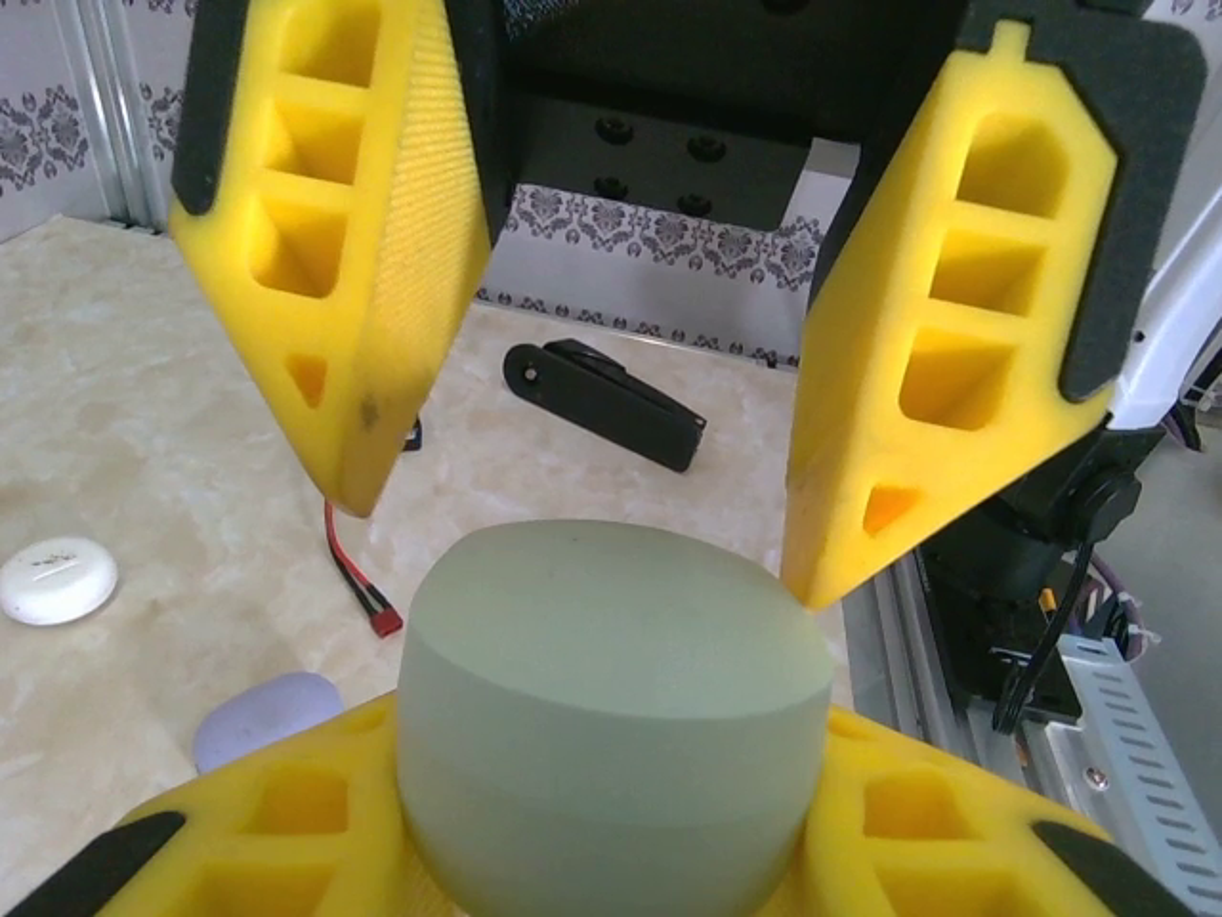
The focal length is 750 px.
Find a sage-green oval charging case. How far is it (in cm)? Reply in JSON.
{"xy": [611, 707], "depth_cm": 6.0}
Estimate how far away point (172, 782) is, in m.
0.309
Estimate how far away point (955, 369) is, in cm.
8.4
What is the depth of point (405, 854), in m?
0.066
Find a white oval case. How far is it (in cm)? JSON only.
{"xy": [56, 579], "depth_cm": 35.4}
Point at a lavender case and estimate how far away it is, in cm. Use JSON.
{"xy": [270, 711], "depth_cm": 31.2}
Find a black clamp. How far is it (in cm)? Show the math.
Location: (600, 400)
Edges: (510, 349), (698, 443)
Apparent span = √((698 - 510)² + (443 - 349)²) = 210 px
True span ≈ 15.5 cm
Depth = focal length · true span / apparent span = 750 · 15.5 / 210 = 55.4 cm
